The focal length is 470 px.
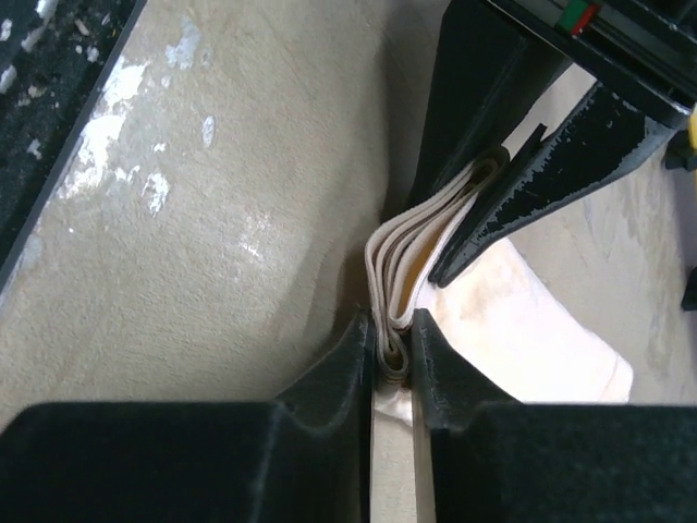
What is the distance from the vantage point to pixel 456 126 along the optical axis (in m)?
0.133

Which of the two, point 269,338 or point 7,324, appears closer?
point 7,324

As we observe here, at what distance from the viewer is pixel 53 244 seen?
0.342 feet

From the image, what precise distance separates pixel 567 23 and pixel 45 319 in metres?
0.130

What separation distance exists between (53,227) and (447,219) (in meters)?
0.099

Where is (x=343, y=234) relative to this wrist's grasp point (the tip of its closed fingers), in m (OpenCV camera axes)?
(-0.016, -0.026, 0.005)

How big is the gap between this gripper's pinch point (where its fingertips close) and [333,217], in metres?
0.037

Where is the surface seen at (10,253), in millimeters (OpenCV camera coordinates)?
(-66, -2, 100)

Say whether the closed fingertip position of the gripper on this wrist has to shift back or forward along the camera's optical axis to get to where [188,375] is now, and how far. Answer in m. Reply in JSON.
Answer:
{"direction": "back", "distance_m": 0.027}

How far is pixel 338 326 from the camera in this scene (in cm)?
15.3

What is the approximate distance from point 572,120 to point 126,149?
0.105m

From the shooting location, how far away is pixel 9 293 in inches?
3.92

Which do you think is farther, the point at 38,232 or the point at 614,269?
the point at 614,269

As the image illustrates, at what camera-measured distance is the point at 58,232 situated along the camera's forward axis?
105mm

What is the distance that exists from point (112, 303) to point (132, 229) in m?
0.017

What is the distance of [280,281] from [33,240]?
5.8 cm

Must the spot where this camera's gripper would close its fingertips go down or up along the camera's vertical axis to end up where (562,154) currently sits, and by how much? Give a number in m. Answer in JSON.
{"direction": "up", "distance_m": 0.045}

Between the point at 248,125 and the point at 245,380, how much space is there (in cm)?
6.9

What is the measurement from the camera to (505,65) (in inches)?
4.65

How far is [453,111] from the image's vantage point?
131 millimetres

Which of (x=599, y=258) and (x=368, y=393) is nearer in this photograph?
(x=368, y=393)

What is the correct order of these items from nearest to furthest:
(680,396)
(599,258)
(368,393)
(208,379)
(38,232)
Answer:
(368,393), (38,232), (208,379), (599,258), (680,396)

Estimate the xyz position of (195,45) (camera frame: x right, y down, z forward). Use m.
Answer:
(-0.038, -0.054, 0.123)

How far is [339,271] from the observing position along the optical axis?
6.01 inches

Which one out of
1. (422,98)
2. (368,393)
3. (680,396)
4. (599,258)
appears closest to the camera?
(368,393)

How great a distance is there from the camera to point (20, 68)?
9.9 cm

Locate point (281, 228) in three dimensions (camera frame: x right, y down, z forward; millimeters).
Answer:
(-19, -9, 139)
